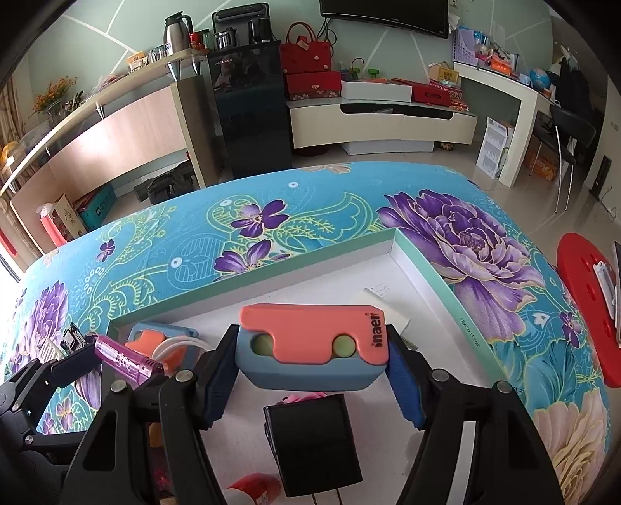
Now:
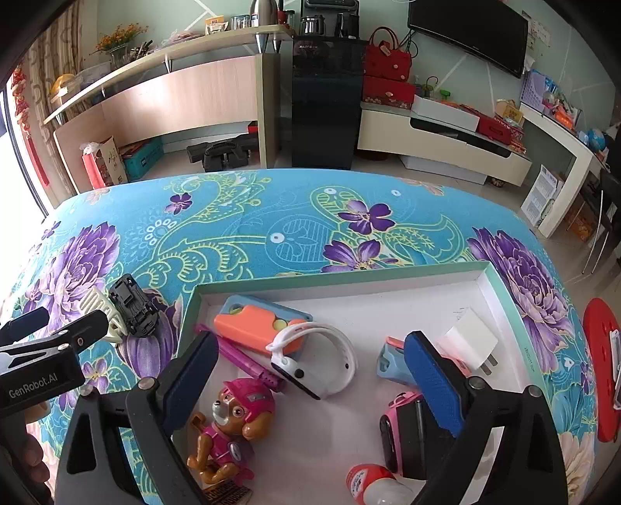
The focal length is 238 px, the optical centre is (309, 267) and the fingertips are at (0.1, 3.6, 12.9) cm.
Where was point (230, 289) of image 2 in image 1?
[135, 318]
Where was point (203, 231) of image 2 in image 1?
[123, 271]
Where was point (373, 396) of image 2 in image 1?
[262, 401]
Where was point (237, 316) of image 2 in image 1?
[138, 341]
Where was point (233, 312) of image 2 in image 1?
[136, 339]
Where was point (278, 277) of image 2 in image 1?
[167, 299]
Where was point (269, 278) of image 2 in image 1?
[161, 301]
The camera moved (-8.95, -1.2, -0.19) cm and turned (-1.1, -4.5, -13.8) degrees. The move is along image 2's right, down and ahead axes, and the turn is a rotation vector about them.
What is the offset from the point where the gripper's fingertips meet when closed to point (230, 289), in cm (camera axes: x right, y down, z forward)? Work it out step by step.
Match in image 1: (135, 318)
Lens distortion: too large to triangulate
Depth by eye ≈ 18.6 cm
Right of the camera ≈ -6.4 cm
Down from the camera ≈ 1.8 cm
From the fingertips = (right, down, depth) − fingertips = (-6.4, 1.8, 18.6) − (0.1, 3.6, 12.9) = (-6.5, -1.8, 5.7) cm
If I closed now, would that point be between the fingertips? no
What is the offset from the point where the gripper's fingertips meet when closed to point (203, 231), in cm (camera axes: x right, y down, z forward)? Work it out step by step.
Match in image 1: (123, 271)
Lens distortion: too large to triangulate
Depth by eye ≈ 25.3 cm
Right of the camera ≈ -12.2 cm
Down from the camera ≈ -4.1 cm
From the fingertips = (right, down, depth) − fingertips = (-12.2, -4.1, 25.3) − (0.1, 3.6, 12.9) = (-12.3, -7.7, 12.4) cm
If I closed now, would that point be between the fingertips? no
